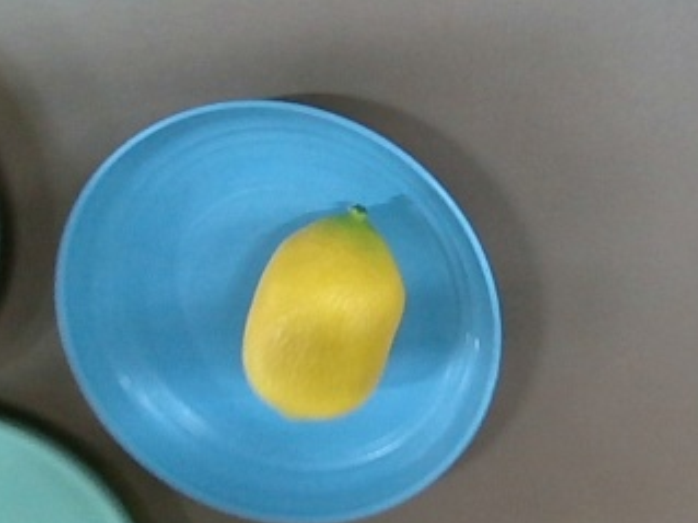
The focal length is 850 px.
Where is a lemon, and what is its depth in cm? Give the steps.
Location: (329, 298)
Endpoints: (291, 417), (360, 209)
Span in pixels = sqrt((360 - 291)^2 + (417 - 209)^2) = 219 px
Real span ≈ 9.0 cm
Distance from the camera = focal length * real span / span in pixels = 850 * 9.0 / 219 = 34.9 cm
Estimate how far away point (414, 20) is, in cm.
34.8
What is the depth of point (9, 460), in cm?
43.3
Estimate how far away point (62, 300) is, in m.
0.373
